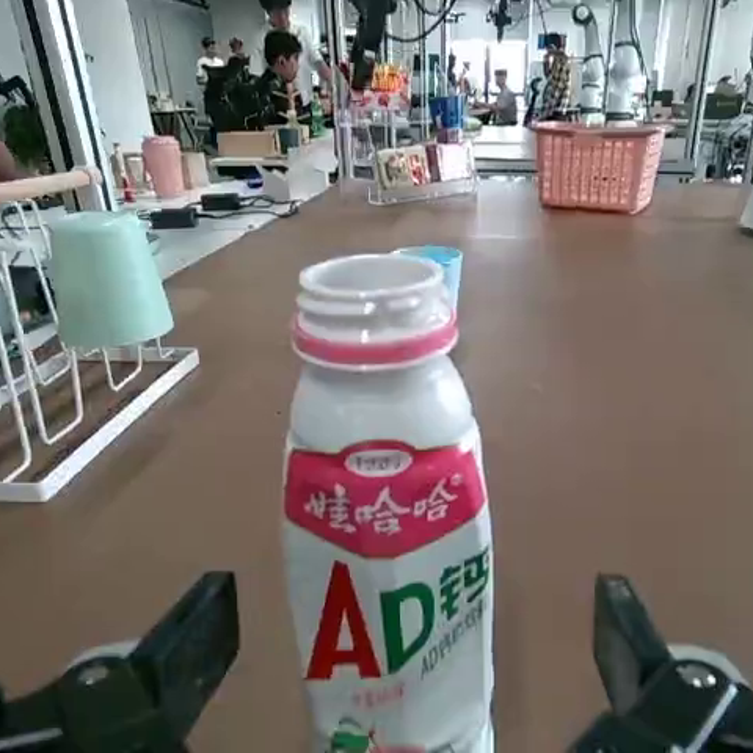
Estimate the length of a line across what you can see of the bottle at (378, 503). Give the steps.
Actual size: about 5.1 cm
Opposite edges: (284, 504), (486, 503)
Size in the image = sqrt((486 - 284)^2 + (504 - 503)^2) = 202 px
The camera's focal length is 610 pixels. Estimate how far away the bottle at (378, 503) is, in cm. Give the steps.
Depth = focal length * actual size / size in the image = 610 * 5.1 / 202 = 15.4 cm
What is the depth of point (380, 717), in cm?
16.3
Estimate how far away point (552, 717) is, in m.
0.25
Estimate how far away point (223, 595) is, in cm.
13.2
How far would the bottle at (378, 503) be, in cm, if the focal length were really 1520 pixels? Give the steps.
Depth = focal length * actual size / size in the image = 1520 * 5.1 / 202 = 38.4 cm
